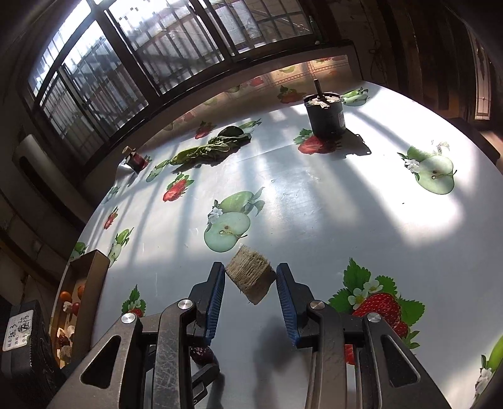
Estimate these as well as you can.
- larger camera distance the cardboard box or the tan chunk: The cardboard box.
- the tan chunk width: 1.2 inches.
